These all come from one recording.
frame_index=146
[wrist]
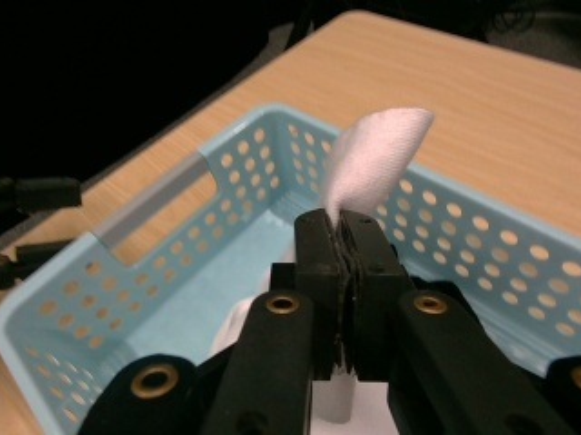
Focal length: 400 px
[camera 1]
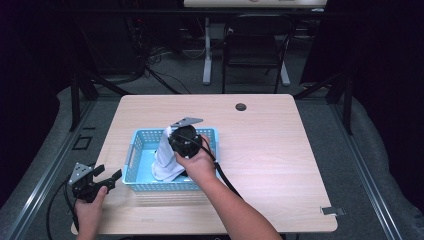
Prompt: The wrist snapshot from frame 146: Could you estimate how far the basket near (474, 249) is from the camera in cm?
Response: 21.9 cm.

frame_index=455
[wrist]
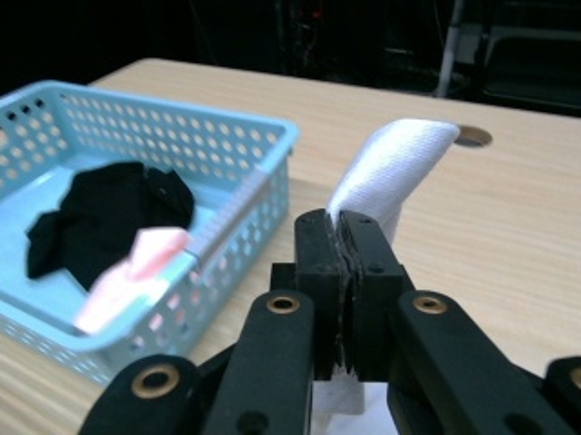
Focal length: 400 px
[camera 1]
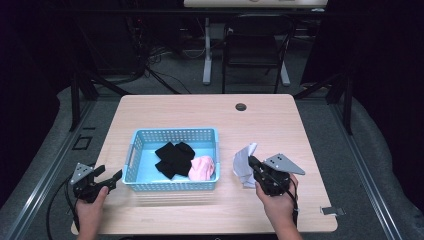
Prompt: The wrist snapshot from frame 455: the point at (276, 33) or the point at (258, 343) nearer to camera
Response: The point at (258, 343).

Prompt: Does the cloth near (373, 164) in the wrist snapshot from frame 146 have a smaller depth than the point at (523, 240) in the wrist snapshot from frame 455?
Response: Yes.

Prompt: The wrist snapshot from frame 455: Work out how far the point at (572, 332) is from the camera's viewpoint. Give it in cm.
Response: 24.7 cm.

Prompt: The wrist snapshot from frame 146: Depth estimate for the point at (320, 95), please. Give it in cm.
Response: 40.9 cm.

